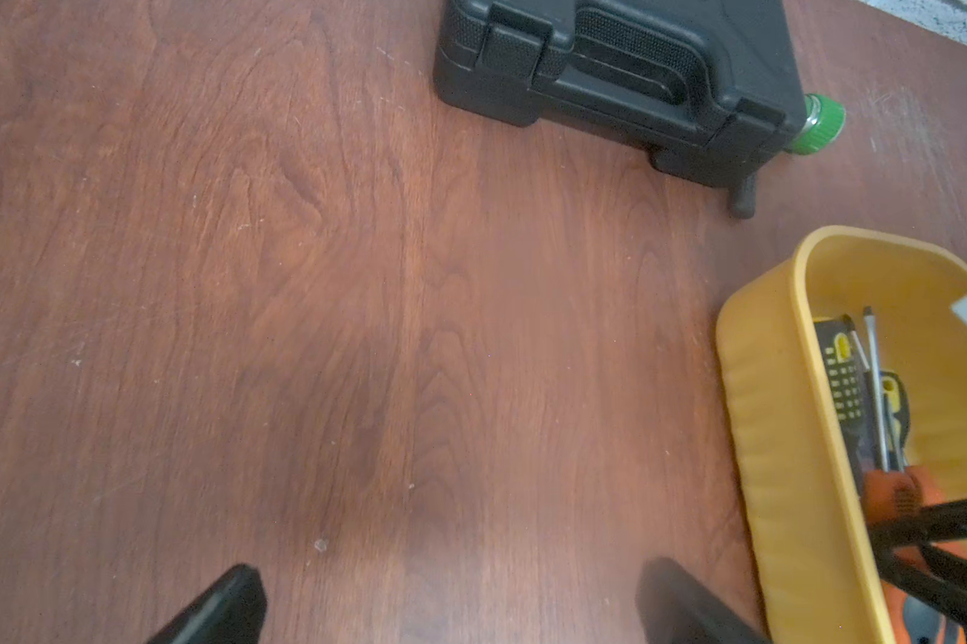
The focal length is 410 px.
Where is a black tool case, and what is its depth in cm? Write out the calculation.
Position in the image: (653, 55)
Opposite edges: (435, 79), (798, 79)
Size in the image = 798 - 435 = 363 px
Actual size ~ 22.7 cm
Distance from the camera = focal length * actual size / size in the image = 410 * 22.7 / 363 = 25.6 cm
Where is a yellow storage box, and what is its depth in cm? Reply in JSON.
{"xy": [822, 525], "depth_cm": 18.4}
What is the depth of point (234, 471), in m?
0.18
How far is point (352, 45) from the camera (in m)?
0.26
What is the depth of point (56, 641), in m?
0.15
